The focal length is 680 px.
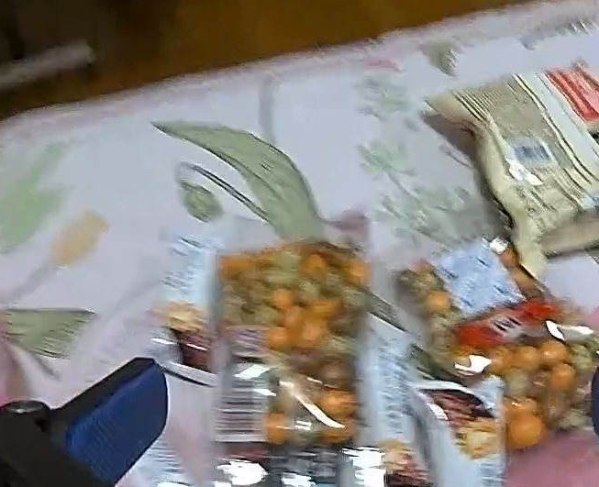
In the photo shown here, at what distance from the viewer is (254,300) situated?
1.289 feet

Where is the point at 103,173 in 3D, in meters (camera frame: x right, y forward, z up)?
(-0.155, 0.524, 0.053)

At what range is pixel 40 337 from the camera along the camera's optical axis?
43.4cm

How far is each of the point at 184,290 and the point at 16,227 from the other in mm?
176

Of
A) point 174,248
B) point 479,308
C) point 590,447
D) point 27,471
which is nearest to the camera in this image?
point 27,471

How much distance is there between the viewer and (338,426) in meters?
0.34

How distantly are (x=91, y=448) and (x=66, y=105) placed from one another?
4.278ft

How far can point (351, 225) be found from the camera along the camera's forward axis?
0.46m

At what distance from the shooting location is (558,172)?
41.2 centimetres

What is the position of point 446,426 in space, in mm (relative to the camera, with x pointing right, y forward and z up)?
(68, 310, -87)

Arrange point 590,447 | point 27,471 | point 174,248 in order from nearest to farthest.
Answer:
point 27,471, point 590,447, point 174,248

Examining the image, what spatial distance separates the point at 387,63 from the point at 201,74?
0.81 metres

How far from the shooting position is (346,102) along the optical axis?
53.9cm

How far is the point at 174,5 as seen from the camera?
1489 mm

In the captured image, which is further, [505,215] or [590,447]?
[505,215]

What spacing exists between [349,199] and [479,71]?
0.17m

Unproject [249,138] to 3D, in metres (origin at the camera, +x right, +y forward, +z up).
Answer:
(-0.040, 0.527, 0.081)

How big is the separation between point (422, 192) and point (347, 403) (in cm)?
17.8

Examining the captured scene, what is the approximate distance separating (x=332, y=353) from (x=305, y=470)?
6.4 cm

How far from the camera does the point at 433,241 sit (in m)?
0.44

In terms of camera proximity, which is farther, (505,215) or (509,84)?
(509,84)

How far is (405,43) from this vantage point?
599mm

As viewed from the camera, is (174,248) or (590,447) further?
(174,248)
